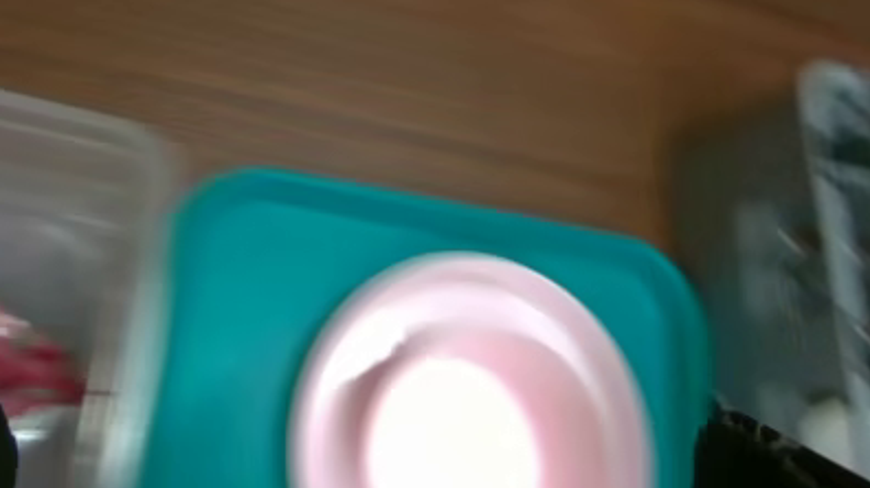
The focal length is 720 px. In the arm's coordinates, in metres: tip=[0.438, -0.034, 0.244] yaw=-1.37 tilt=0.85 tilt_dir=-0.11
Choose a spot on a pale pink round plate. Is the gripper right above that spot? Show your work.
Pale pink round plate: pixel (471, 449)
Spot straight below the gripper: (171, 437)
Offset right in the image ~ 0.143 m
Offset up in the image ~ -0.004 m
Image right, in the arm's axes = (cos(yaw), sin(yaw)) = (cos(-1.37), sin(-1.37)) = (0.199, -0.980)
Image up, in the arm's axes = (-sin(yaw), cos(yaw)) = (0.980, 0.199)
Move = offset right * image right + offset up * image up = 0.143 * (0.199, -0.980) + (-0.004) * (0.980, 0.199) = (0.025, -0.141) m
Goal = tip + move = (0.438, -0.034) + (0.025, -0.141) = (0.463, -0.175) m
Distance to move = sqrt(0.025**2 + (-0.141)**2) = 0.143 m
Lined up (within 0.02 m)? 0.143 >= 0.02, so no
